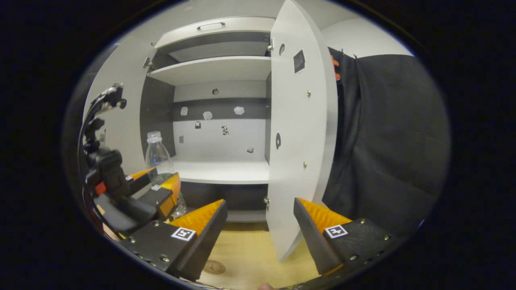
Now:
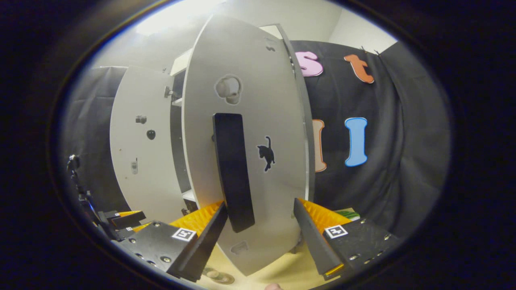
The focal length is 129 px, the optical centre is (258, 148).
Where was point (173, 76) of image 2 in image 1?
[157, 49]
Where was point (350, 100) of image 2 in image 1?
hidden
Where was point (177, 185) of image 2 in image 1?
[142, 161]
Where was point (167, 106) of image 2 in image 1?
[143, 76]
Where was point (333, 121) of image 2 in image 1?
hidden
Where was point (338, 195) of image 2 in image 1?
hidden
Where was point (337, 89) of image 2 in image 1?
hidden
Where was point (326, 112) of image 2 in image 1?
hidden
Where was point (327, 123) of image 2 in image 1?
hidden
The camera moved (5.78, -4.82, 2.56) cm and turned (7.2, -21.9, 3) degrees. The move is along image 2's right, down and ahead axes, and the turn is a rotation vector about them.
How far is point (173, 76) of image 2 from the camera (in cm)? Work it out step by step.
Same point in image 1: (157, 49)
Lens distortion: too large to triangulate
Depth by eye: about 40.6 cm
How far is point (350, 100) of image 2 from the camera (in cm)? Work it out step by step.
Same point in image 1: hidden, so can't triangulate
Depth by eye: about 51.2 cm
